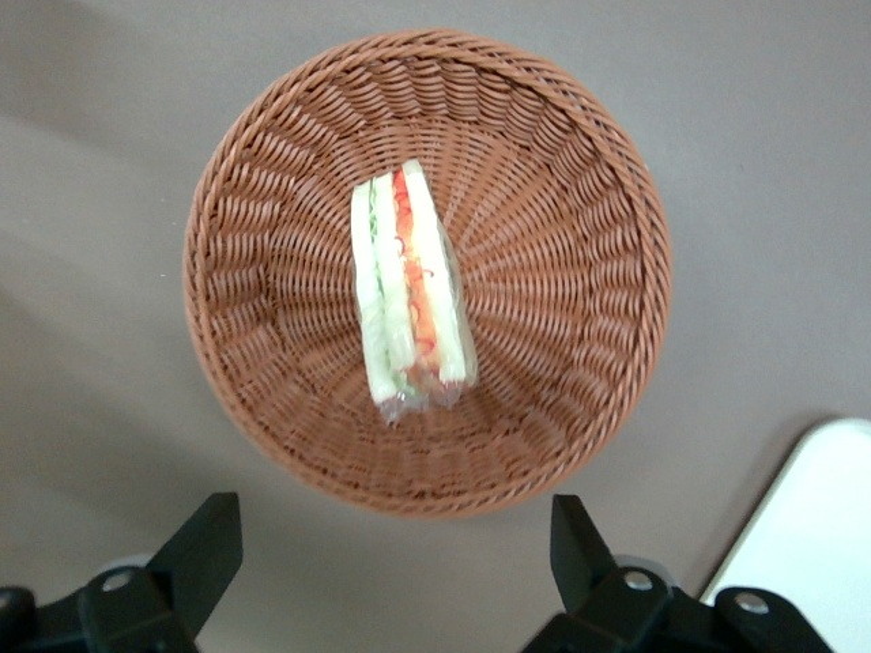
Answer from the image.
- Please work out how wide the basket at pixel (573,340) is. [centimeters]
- 29.0 cm
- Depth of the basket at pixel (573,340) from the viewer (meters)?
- 0.359 m
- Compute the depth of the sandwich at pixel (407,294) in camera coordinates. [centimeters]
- 26.8 cm
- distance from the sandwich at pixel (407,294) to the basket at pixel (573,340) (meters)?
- 0.143 m
